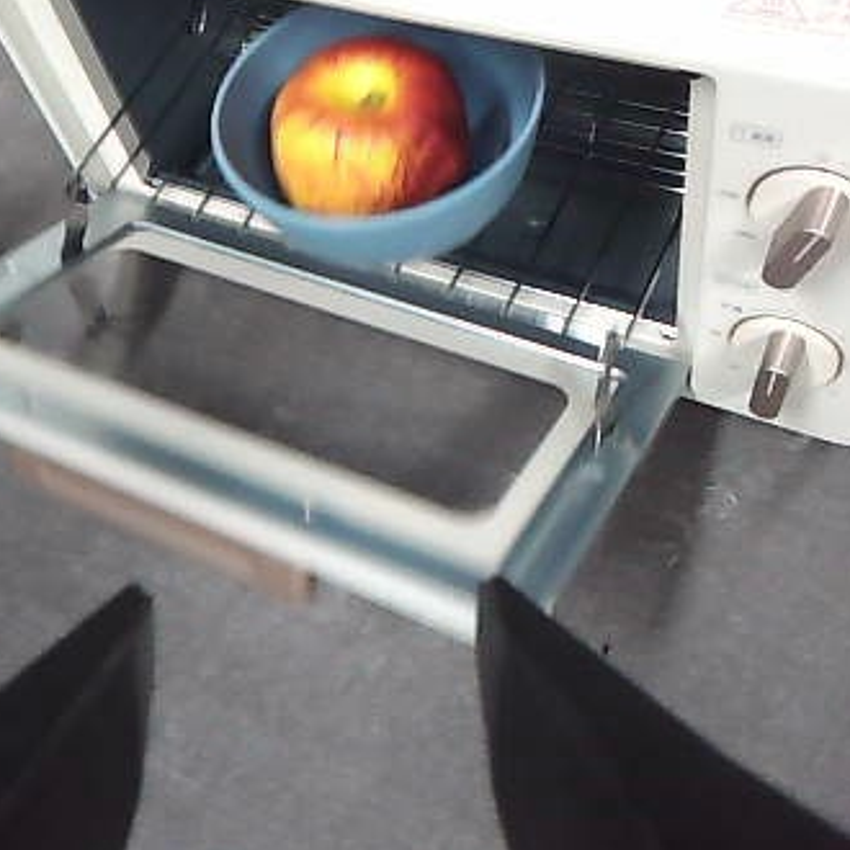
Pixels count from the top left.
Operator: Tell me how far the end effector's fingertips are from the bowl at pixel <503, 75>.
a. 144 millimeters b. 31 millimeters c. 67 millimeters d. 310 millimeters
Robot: d
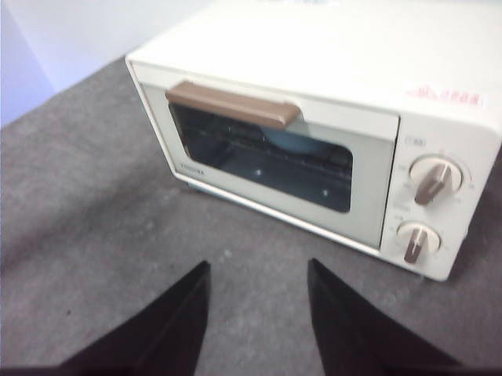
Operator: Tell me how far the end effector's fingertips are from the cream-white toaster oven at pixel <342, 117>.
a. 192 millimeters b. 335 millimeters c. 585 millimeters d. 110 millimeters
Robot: a
